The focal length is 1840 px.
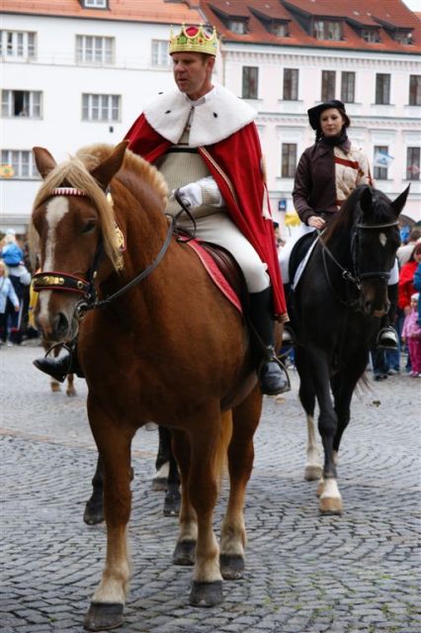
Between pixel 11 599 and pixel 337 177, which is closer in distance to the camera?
pixel 11 599

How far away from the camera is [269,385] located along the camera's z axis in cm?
1065

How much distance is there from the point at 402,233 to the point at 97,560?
1103 inches

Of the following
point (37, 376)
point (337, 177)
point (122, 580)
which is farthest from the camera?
point (37, 376)

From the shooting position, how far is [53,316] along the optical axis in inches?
305

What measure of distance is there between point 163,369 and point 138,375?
123 millimetres

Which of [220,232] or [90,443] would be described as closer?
[220,232]

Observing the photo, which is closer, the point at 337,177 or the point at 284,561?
the point at 284,561

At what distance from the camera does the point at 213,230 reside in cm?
1049

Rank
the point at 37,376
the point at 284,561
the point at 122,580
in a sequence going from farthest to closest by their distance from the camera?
the point at 37,376 → the point at 284,561 → the point at 122,580

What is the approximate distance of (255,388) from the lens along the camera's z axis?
11324 mm

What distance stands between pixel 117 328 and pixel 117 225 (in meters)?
0.66

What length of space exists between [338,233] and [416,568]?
5224mm

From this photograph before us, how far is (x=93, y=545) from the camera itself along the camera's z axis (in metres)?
11.5

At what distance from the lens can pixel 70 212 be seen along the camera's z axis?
7952 millimetres

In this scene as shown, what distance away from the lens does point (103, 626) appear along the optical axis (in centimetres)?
860

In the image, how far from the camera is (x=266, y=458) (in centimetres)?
1742

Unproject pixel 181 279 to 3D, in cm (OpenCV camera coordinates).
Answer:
(-15, -19, 924)

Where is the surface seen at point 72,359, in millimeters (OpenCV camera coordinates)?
(-812, 253, 10839)

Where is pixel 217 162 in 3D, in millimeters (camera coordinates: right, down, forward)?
(42, -878, 10513)

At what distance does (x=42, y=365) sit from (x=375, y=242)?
4.08 metres

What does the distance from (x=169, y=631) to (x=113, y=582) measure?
2.05 ft

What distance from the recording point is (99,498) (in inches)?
498
